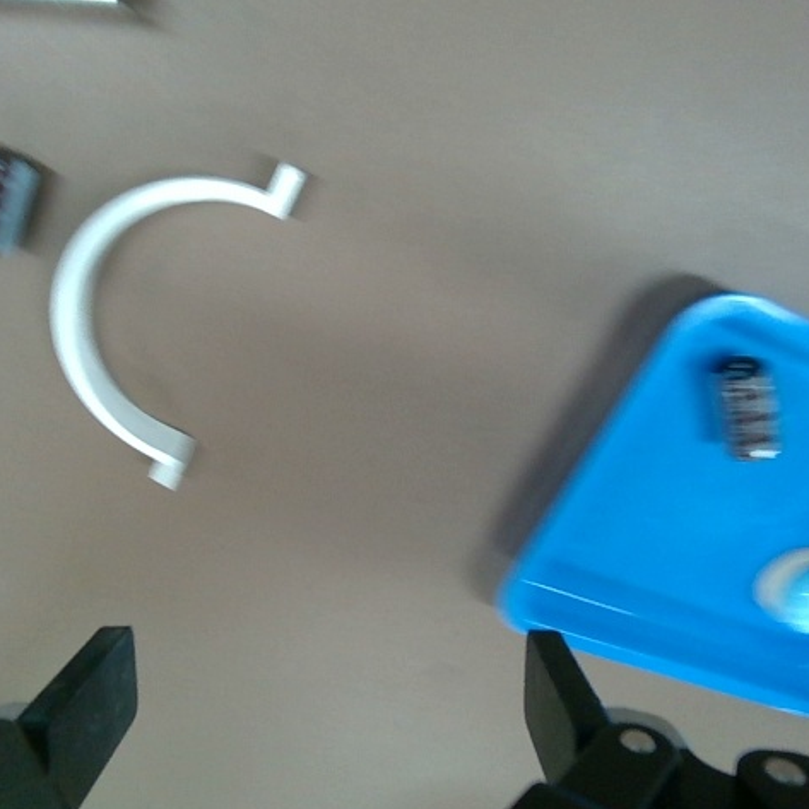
**If I push the white curved bracket from its left side, will it move away from the centre or toward the centre of the photo?
A. toward the centre B. away from the centre**
A. toward the centre

**Facing the same way as the lens, would the white curved bracket be off to your left or right?
A. right B. left**
B. left

